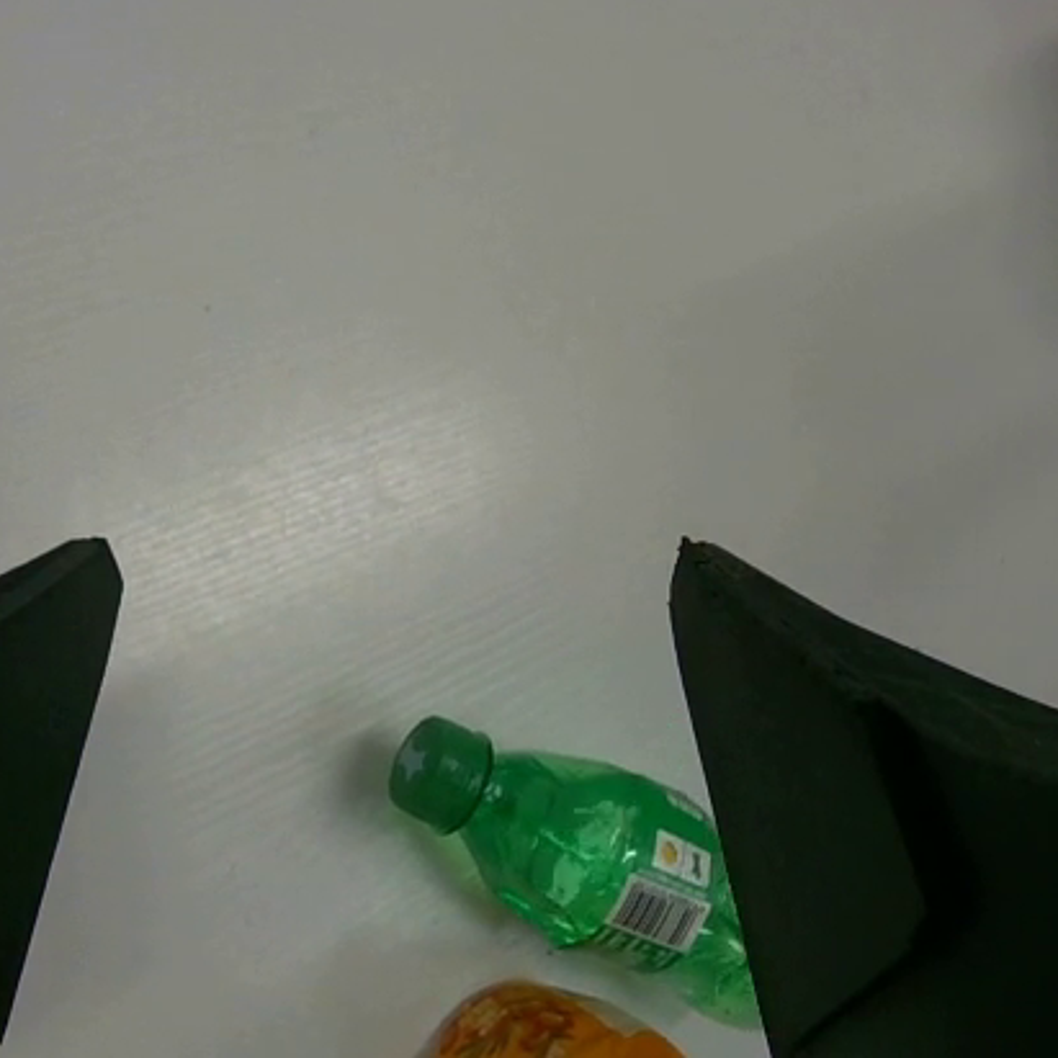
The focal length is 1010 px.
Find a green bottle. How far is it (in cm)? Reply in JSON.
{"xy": [606, 858], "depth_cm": 29.4}
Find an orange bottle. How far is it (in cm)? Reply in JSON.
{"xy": [518, 1018], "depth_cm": 30.6}
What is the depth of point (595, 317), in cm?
40.6
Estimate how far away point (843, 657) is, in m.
0.097
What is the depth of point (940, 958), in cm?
7.2
